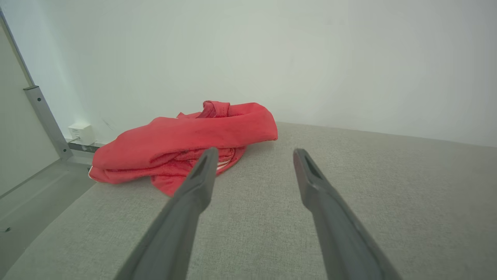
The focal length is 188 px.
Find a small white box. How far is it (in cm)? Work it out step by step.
Position in the image: (81, 132)
Opposite edges: (78, 122), (85, 145)
Size in pixels = √((85 - 78)² + (145 - 122)²) = 24 px
True size ≈ 10.8 cm
Depth = focal length × true size / size in pixels = 188 × 10.8 / 24 = 84.6 cm
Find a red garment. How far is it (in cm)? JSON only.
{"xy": [186, 135], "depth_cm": 26.6}
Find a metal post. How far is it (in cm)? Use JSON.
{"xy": [46, 120], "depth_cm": 69.0}
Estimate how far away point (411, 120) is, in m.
0.602
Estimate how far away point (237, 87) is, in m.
0.648
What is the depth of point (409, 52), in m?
0.518
